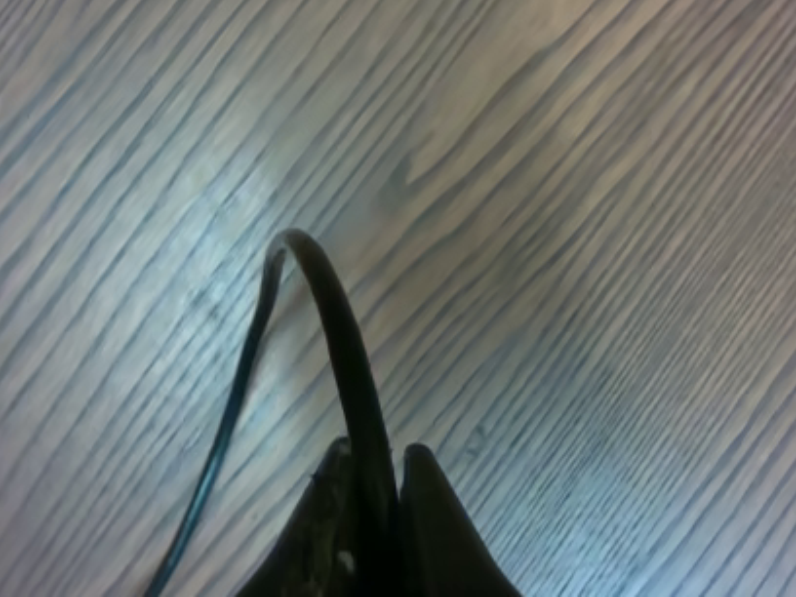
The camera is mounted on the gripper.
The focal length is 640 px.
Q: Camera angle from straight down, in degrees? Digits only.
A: 8
